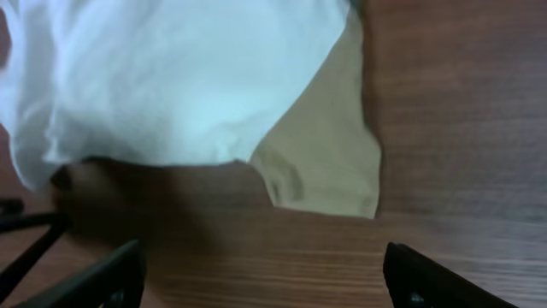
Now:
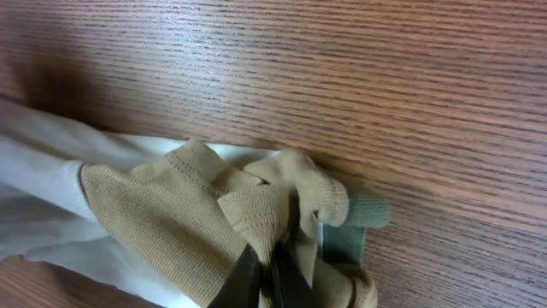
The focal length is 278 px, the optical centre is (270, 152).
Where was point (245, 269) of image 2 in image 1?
on the gripper
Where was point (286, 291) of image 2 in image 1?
on the gripper
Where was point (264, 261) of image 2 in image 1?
on the gripper
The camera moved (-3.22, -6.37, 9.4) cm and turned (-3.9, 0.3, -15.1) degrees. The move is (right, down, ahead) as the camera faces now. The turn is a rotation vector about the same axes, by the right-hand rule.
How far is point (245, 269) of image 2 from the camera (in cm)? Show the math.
Match in image 1: it moves with the camera, so can't triangulate
Estimated depth ~ 7.1 cm
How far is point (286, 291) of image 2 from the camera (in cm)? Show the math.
Match in image 1: it moves with the camera, so can't triangulate
Estimated depth ~ 6.1 cm
